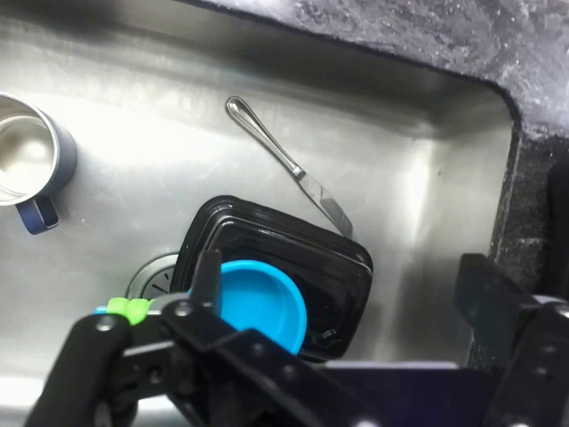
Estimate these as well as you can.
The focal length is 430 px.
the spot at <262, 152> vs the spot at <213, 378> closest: The spot at <213, 378>
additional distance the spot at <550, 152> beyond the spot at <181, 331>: 31.0cm
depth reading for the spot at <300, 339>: 41.1cm
